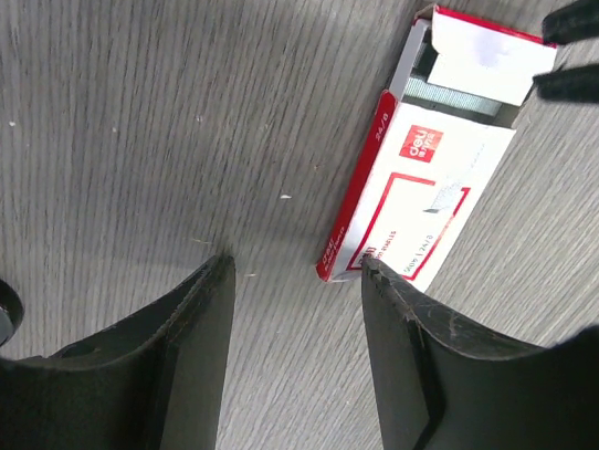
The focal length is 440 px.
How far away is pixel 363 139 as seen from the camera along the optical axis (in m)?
0.131

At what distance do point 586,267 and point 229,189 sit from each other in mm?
151

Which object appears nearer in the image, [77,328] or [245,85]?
[245,85]

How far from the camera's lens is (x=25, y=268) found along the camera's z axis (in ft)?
0.469

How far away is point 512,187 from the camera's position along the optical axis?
149mm

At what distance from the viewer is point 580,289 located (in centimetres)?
18.7

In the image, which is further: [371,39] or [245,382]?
[245,382]

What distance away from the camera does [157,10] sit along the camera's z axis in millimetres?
104

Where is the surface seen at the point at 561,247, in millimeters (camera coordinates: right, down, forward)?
(104, 9, 170)

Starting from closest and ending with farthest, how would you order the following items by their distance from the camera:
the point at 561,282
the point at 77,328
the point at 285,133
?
the point at 285,133, the point at 77,328, the point at 561,282

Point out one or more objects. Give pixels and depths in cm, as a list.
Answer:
- small red-and-white staple box (427,187): 13.0 cm

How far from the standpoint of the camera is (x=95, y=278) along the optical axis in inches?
5.87

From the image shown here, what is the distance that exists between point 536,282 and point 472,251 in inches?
1.54

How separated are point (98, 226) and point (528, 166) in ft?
0.469

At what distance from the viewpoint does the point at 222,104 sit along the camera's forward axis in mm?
120

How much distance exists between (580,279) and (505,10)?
0.124 meters

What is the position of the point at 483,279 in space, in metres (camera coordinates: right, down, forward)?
(0.075, 0.022, 0.175)

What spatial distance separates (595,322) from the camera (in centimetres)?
20.2
